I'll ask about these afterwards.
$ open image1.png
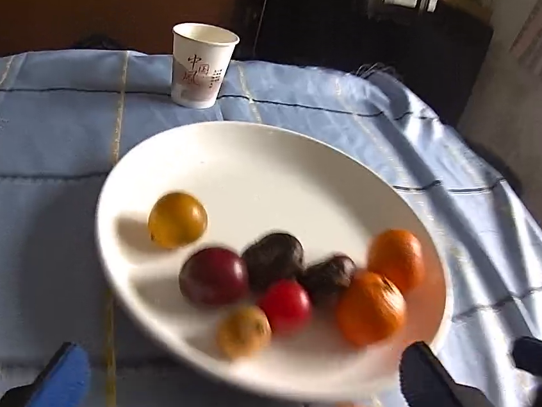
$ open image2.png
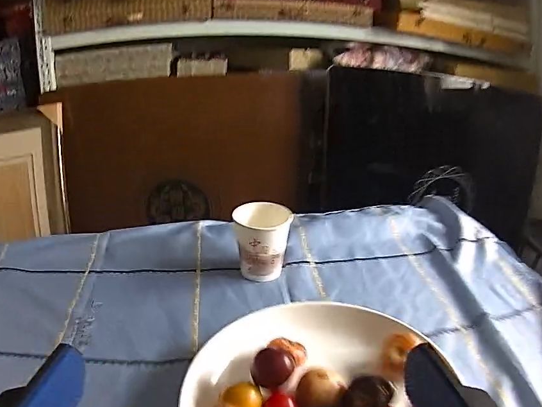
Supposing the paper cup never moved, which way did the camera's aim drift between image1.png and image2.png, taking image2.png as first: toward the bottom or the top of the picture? the bottom
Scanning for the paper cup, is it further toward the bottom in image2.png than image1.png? yes
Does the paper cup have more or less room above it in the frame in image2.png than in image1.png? more
